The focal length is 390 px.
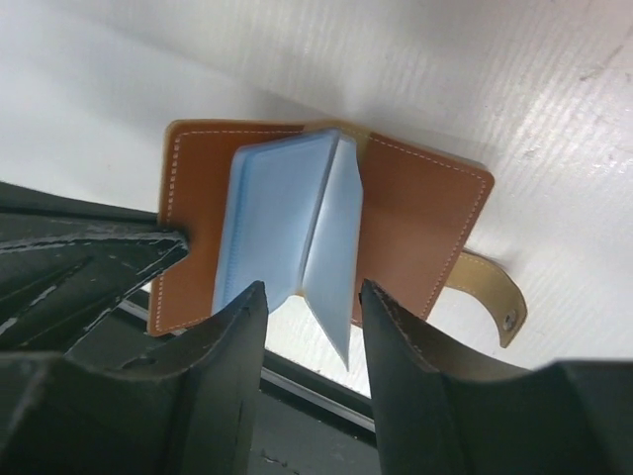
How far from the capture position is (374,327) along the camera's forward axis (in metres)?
0.118

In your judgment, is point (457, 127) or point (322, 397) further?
point (322, 397)

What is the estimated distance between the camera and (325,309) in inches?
7.82

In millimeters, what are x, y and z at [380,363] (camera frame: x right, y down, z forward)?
(17, 34, 108)

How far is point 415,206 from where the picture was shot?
17.3 cm

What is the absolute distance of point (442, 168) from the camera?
0.546ft

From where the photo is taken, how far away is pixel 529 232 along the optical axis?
176 mm

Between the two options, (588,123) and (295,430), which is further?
(295,430)

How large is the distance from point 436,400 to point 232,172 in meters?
0.109

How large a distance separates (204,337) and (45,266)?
63 mm

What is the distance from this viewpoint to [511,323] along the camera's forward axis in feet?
0.590

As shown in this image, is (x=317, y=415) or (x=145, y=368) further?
(x=317, y=415)

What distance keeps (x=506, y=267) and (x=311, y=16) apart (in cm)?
14.6

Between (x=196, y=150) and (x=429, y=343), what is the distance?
9.7 centimetres

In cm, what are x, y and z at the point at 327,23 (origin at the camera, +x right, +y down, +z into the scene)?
(0.4, -9.4, 16.4)

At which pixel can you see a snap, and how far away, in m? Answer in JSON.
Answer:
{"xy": [510, 321], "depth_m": 0.181}

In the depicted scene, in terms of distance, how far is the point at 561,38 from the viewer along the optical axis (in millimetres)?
143

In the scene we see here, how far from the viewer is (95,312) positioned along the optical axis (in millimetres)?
134
